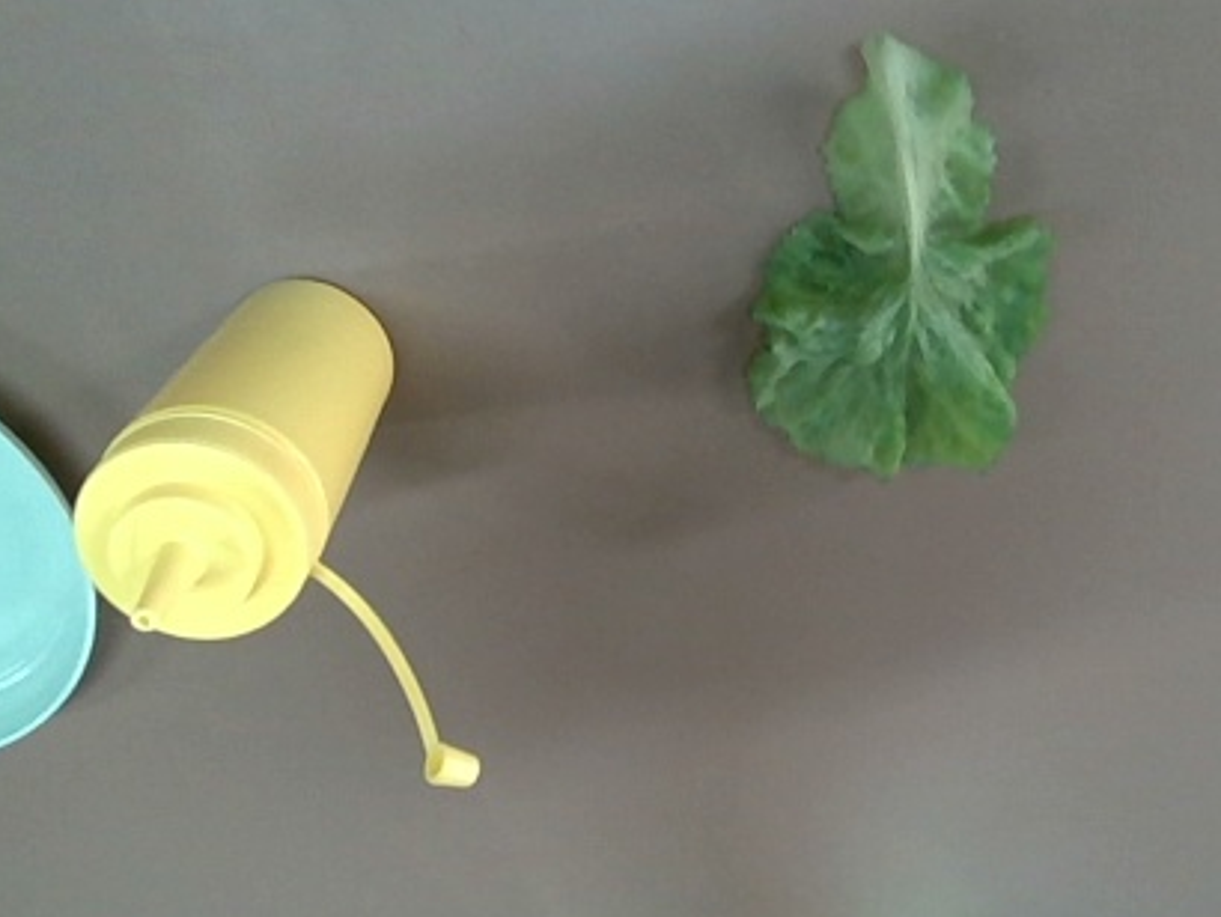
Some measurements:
[INFO] length estimate for the lettuce (m): 0.151
